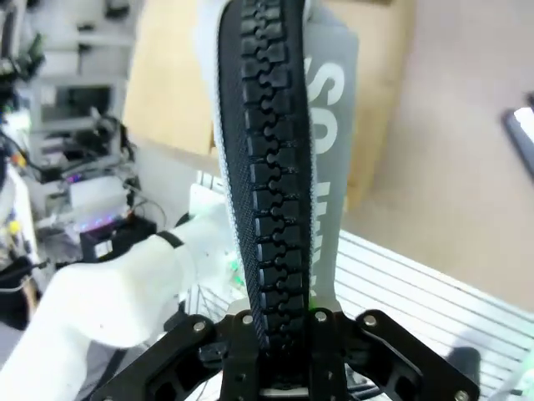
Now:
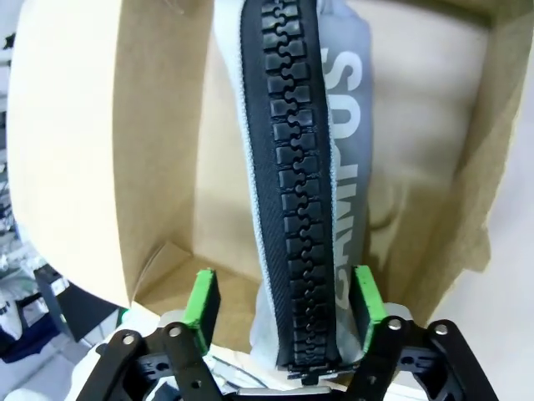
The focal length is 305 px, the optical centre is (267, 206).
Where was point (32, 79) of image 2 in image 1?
[169, 21]
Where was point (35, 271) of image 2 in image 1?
[81, 234]
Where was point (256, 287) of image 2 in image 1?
hidden
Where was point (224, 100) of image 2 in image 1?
hidden
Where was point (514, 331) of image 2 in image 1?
[471, 201]
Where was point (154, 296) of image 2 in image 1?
hidden
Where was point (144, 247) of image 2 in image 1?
hidden
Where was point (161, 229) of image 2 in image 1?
hidden
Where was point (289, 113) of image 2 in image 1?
moved
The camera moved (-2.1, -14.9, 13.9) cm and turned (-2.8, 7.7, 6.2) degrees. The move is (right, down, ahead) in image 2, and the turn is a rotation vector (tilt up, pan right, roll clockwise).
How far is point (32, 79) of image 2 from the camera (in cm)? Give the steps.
Match in image 1: (169, 21)
Lens distortion: too large to triangulate
Depth by eye ≈ 17.1 cm
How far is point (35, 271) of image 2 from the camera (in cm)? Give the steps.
Match in image 1: (81, 234)
Lens distortion: too large to triangulate
Depth by eye ≈ 141.5 cm
